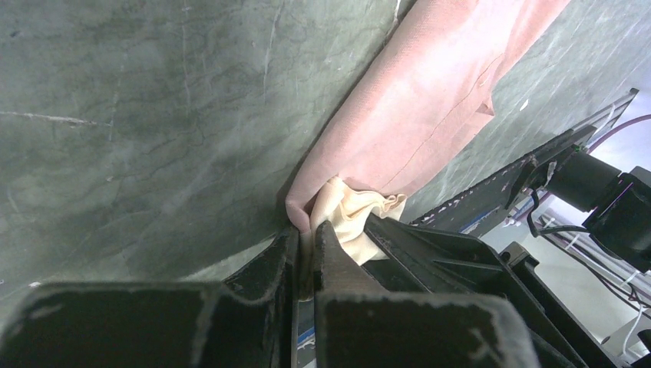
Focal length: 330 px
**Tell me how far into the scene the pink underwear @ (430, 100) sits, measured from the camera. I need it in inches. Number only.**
5.9

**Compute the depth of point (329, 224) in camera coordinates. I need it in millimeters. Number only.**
133

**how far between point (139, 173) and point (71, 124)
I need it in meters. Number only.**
0.021

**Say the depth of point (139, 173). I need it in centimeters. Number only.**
9.1

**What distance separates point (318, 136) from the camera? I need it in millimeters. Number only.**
128

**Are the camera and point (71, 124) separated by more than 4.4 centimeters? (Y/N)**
Y

